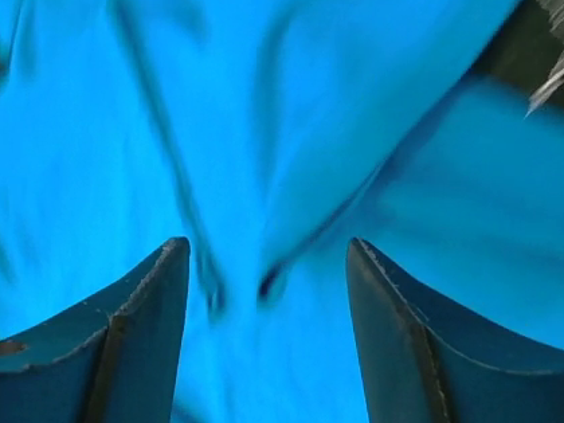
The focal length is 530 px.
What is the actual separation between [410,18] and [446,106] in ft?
0.108

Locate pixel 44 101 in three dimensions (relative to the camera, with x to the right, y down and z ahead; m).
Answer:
(-0.134, -0.062, 0.290)

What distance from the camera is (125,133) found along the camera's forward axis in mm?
260

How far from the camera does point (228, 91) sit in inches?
8.81

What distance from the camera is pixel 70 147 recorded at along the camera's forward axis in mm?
284

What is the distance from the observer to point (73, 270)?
294 millimetres

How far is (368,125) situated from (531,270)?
0.240 feet

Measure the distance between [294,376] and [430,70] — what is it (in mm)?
135

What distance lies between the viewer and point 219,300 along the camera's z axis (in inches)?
9.50

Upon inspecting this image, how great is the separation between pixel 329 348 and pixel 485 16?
135 mm

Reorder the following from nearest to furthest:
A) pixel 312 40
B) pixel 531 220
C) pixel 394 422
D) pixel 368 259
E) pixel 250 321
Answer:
pixel 394 422, pixel 368 259, pixel 531 220, pixel 312 40, pixel 250 321

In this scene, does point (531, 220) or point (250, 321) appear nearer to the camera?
point (531, 220)

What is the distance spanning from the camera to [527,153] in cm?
16.7

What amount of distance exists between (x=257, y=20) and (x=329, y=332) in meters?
0.129

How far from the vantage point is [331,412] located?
0.716ft

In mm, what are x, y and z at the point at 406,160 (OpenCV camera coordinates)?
(44, -18, 188)

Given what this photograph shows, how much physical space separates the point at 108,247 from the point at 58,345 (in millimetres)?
209

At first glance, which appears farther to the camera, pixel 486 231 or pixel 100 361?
pixel 486 231

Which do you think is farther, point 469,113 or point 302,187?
point 302,187

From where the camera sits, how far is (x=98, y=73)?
26.5cm

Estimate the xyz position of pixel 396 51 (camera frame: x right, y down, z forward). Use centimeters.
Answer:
(4.0, -5.6, 18.2)

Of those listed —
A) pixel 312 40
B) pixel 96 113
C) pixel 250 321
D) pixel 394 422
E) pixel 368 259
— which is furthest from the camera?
pixel 96 113

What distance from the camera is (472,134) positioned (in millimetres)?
175
